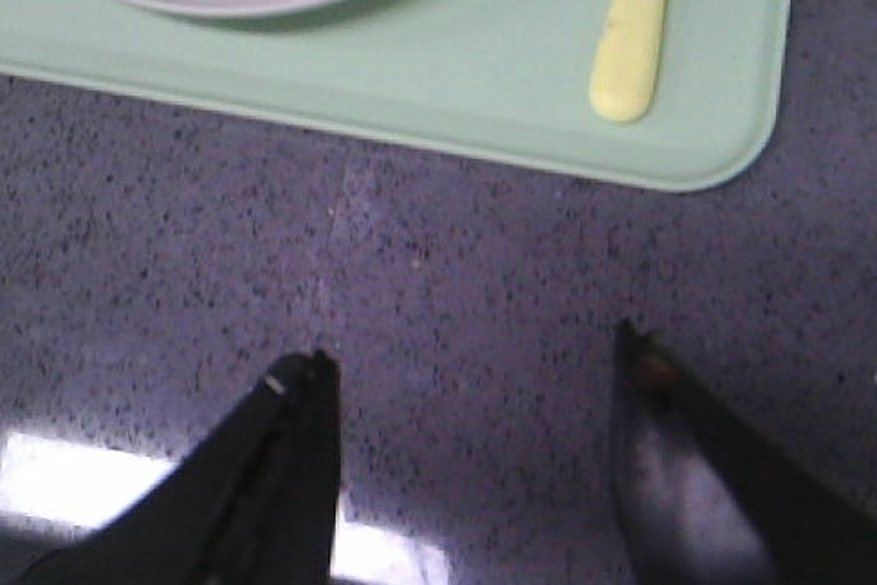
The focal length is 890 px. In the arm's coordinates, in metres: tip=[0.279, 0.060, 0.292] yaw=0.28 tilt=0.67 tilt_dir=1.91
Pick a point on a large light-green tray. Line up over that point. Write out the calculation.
Large light-green tray: at (464, 56)
Spot straight below the gripper: (503, 439)
Gap right in the picture ≈ -0.009 m
Gap up in the picture ≈ 0.132 m
Picture right, in the arm's axes = (cos(yaw), sin(yaw)) = (cos(0.28), sin(0.28)) = (0.961, 0.276)
Picture up, in the arm's axes = (-sin(yaw), cos(yaw)) = (-0.276, 0.961)
Move = gap right * picture right + gap up * picture up = -0.009 * (0.961, 0.276) + 0.132 * (-0.276, 0.961) = (-0.045, 0.124) m
Goal = tip + move = (0.279, 0.060) + (-0.045, 0.124) = (0.234, 0.184) m
Length of the move = sqrt((-0.045)^2 + 0.124^2) = 0.132 m
Lined up to begin with (within 0.02 m)? 0.132 >= 0.02, so no
